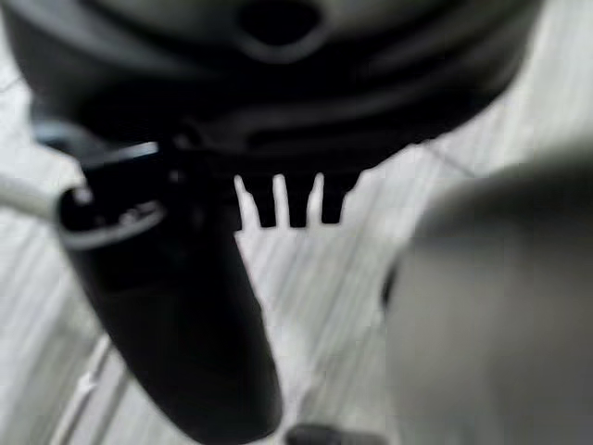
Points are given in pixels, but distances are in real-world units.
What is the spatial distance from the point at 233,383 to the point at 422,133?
0.081 metres

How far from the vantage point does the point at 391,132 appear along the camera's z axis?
0.198ft

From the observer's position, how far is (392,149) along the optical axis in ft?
0.225

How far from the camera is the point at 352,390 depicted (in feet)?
1.907

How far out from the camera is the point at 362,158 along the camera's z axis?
69 millimetres

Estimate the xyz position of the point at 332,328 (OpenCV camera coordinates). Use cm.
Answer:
(8.1, 21.3, 61.4)

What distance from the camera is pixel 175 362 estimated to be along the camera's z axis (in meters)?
0.070

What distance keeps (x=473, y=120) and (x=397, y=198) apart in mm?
228

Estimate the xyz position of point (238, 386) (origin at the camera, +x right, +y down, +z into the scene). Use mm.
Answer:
(-16, 43, 79)

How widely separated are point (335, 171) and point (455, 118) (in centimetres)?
2.9

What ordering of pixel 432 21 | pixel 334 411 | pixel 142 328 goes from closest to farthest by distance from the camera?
pixel 432 21
pixel 142 328
pixel 334 411

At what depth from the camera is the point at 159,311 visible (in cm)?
6.0

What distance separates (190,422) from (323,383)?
23.45 inches

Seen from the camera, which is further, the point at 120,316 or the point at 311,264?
the point at 311,264

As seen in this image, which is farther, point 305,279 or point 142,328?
point 305,279

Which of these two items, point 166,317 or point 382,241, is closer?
point 166,317

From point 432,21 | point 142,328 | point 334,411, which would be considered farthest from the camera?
point 334,411

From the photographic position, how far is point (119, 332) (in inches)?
2.49

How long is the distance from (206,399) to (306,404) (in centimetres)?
62.5

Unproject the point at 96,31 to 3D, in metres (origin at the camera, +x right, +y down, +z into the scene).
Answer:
(-0.030, -0.030, 0.042)

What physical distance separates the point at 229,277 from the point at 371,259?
22.80 inches

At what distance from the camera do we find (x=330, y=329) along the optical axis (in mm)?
615

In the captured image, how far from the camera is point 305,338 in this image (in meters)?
0.629
